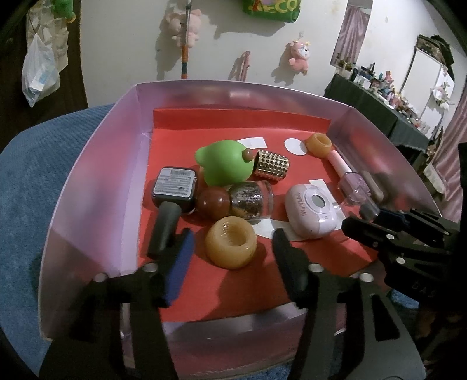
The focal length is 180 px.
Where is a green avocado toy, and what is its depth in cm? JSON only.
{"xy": [223, 167], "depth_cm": 13.1}
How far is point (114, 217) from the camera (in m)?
0.110
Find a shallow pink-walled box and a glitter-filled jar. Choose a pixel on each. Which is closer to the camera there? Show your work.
Shallow pink-walled box: pixel (96, 164), depth: about 9.2 cm
Glitter-filled jar: pixel (251, 200), depth: about 12.8 cm
Compare the depths: 9.2 < 12.8
Answer: shallow pink-walled box
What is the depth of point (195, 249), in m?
0.121
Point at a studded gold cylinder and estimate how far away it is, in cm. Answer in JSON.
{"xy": [270, 167], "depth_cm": 16.4}
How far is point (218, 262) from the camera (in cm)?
11.0
